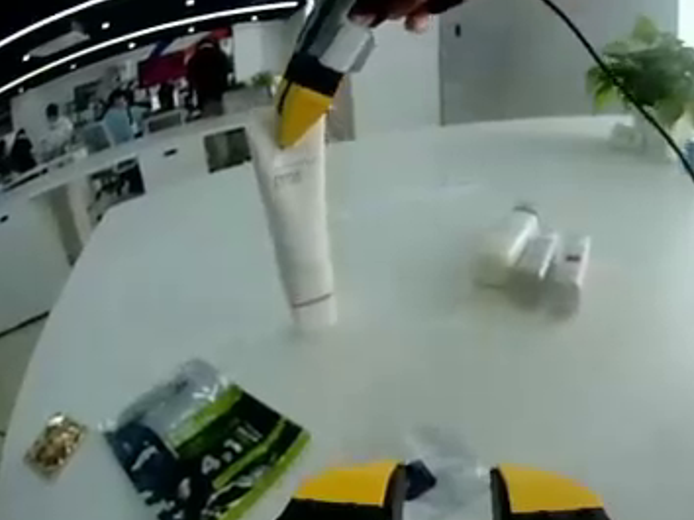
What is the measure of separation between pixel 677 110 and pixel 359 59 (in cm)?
92.2

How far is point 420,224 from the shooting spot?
0.545 meters

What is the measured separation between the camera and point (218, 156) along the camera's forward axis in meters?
3.077

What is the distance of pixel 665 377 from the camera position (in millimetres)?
231

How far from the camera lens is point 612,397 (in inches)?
9.17

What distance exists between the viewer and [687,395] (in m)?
0.210

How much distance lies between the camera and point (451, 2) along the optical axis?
0.264 metres

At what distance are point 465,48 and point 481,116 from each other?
2.053 feet

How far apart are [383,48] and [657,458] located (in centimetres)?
278.2

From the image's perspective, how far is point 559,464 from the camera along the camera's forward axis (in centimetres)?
20.1

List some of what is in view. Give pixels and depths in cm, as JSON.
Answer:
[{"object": "tube", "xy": [297, 222], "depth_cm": 32.3}]

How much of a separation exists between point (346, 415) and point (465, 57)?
348.1 centimetres

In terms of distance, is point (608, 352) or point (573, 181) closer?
point (608, 352)

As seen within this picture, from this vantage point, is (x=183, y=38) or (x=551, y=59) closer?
(x=551, y=59)

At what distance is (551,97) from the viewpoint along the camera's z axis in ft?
8.176

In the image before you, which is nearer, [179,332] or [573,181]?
[179,332]

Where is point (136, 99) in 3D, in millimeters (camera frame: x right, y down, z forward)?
(-2504, -1781, 4055)

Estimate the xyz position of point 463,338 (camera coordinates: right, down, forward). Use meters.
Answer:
(0.094, 0.064, 0.325)
